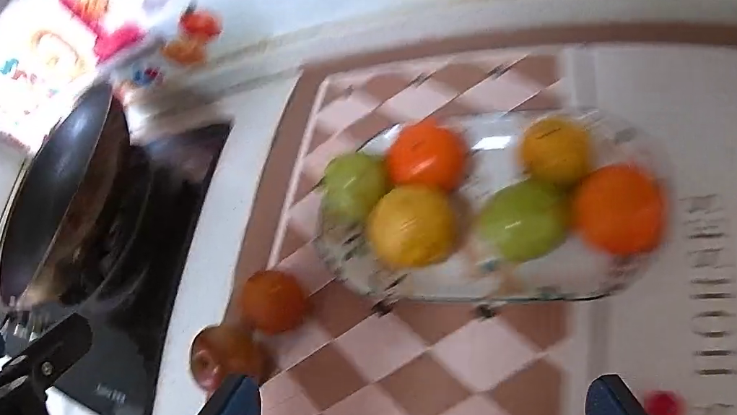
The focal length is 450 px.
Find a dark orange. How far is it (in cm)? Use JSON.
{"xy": [426, 155], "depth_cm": 33.7}
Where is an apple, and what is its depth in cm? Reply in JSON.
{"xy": [354, 178], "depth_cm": 34.5}
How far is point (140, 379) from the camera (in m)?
0.419
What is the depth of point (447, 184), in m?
0.346
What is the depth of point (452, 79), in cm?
43.3
